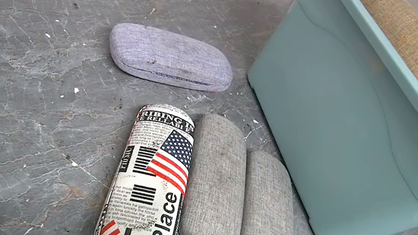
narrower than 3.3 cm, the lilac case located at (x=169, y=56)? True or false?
False.
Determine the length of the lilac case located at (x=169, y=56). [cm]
Approx. 15.6 cm.
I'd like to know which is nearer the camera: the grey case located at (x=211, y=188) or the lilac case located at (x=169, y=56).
The grey case.
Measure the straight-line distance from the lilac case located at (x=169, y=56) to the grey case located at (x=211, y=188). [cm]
Approx. 15.3 cm.
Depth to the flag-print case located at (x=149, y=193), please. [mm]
Approx. 245 mm.
